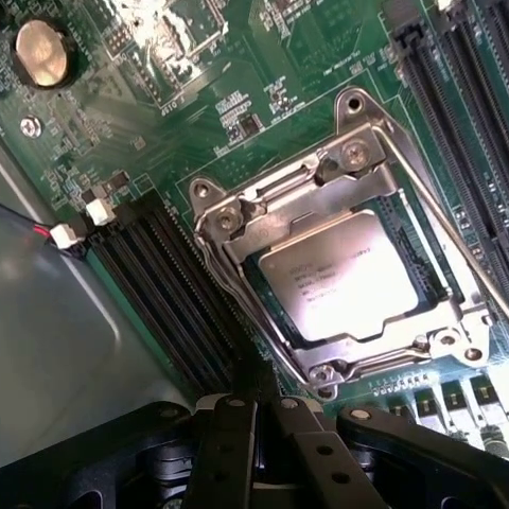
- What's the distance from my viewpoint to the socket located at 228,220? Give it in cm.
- 14 cm.
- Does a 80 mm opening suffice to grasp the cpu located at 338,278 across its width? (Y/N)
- Y.
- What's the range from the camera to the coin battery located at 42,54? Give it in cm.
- 14 cm.
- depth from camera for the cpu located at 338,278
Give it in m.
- 0.14 m.
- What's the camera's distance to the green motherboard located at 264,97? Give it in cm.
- 13 cm.
